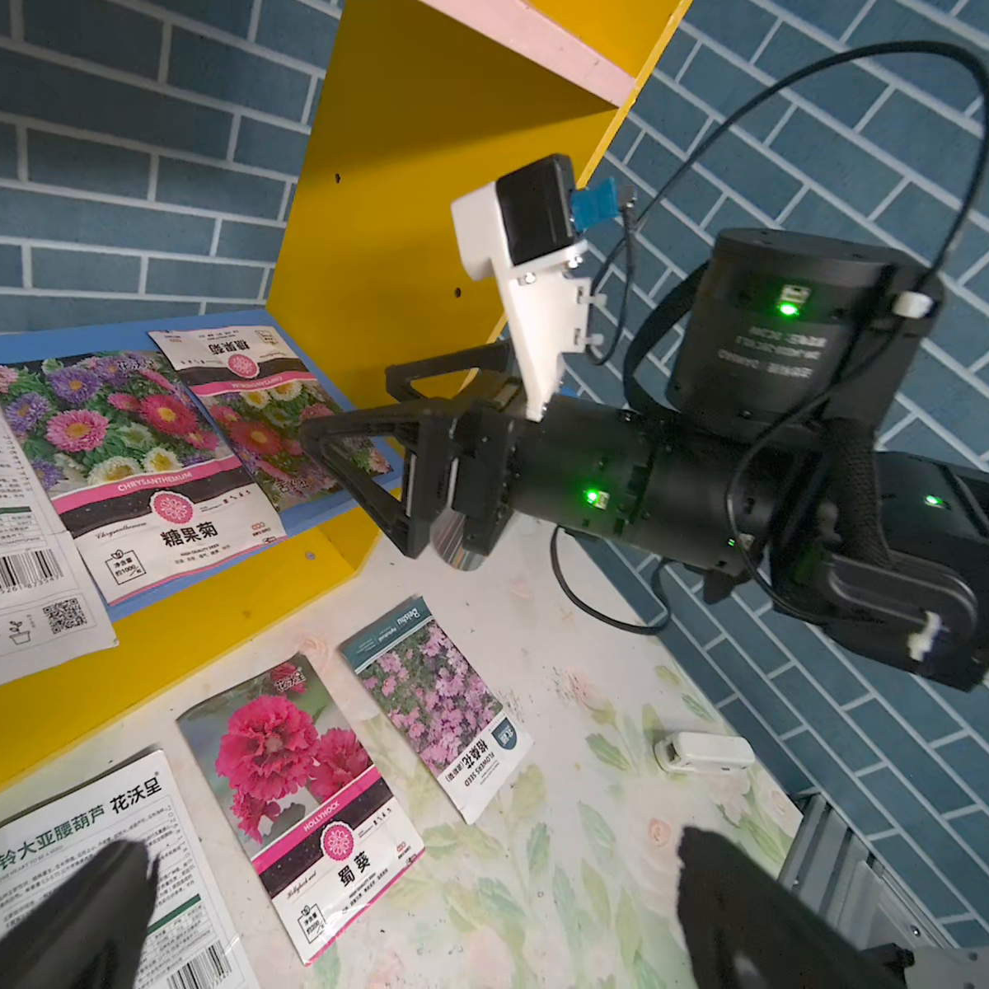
measured fingertip distance to the flower bag seen at (466, 736) ... 41.5 centimeters.
